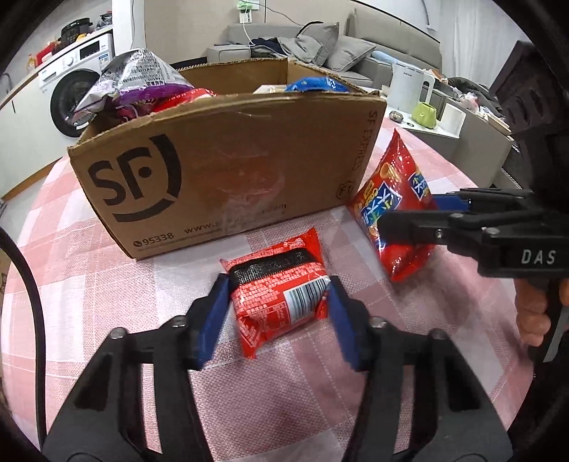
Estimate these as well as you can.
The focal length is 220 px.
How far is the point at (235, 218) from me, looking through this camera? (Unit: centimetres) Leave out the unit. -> 17.5
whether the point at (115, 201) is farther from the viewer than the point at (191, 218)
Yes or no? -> no
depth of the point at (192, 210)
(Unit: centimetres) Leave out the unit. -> 15.1
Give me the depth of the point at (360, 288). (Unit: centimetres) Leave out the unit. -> 15.7
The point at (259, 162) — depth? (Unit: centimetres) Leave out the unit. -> 14.7
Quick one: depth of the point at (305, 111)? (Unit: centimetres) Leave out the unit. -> 12.9
